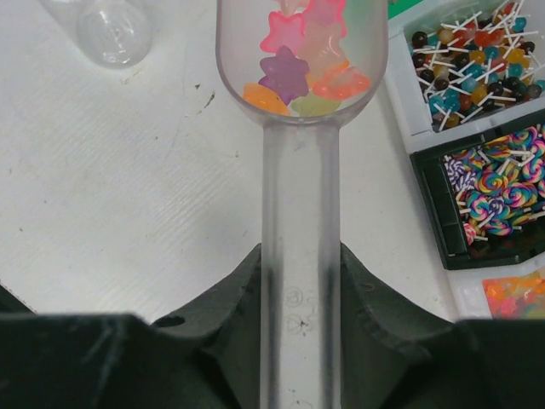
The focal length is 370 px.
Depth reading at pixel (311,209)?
4.6 in
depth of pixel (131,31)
13.5 in
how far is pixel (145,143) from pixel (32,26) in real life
5.2 in
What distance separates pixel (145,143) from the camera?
13.3 in
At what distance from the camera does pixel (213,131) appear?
13.7 in
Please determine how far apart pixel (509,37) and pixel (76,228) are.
17.3 in
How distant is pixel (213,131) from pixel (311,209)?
9.8 in
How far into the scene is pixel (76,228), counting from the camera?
12.9 in
